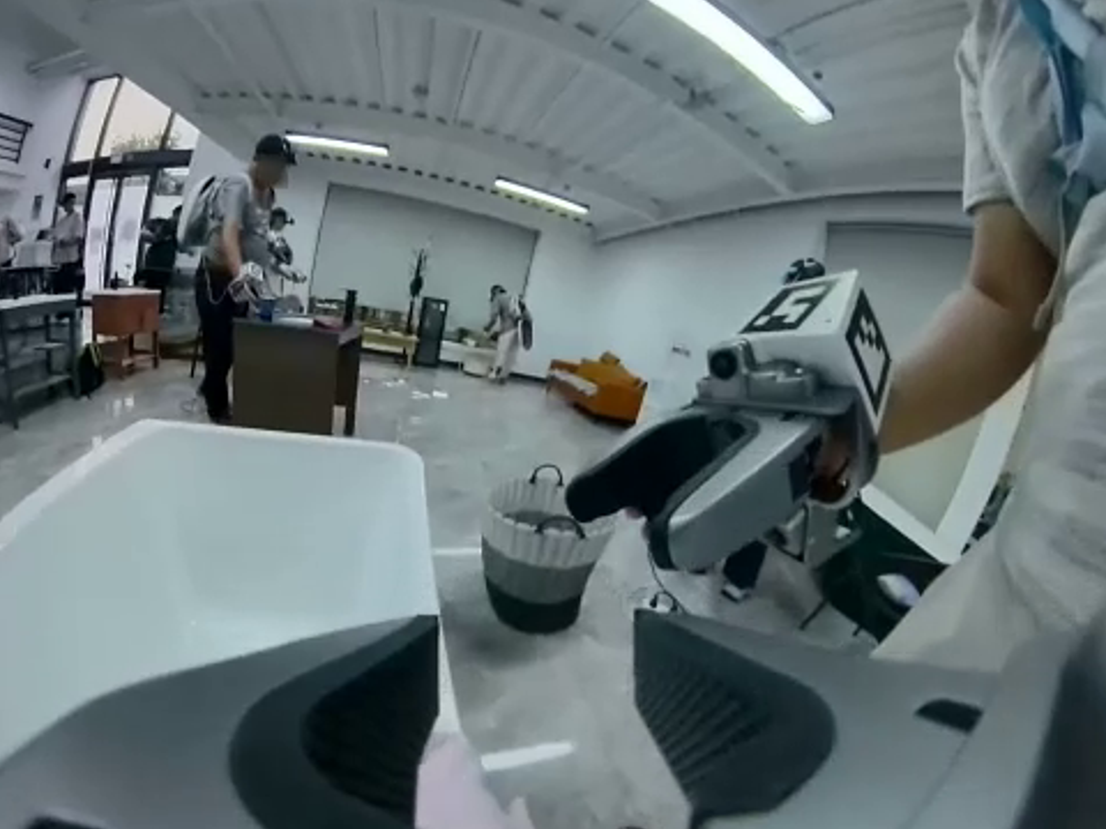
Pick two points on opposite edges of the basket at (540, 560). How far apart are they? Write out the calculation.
True size ≈ 53.4 cm
Edge pixels: (507, 622), (563, 486)
Size in pixels = √((563 − 507)² + (622 − 486)²) = 147 px
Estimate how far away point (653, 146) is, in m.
2.608
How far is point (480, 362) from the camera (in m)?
5.471
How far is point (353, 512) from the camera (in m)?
0.808
